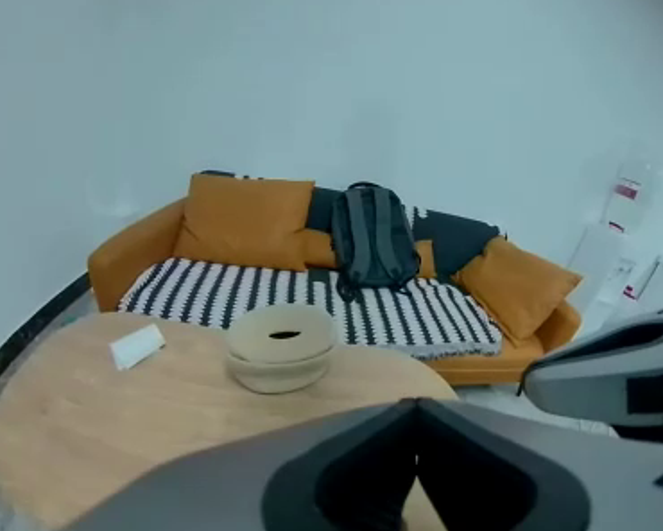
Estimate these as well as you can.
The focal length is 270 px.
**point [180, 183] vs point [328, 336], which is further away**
point [180, 183]

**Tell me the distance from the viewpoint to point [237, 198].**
approx. 110.1 cm

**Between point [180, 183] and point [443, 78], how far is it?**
approx. 131.8 cm

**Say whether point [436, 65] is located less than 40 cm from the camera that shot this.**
no

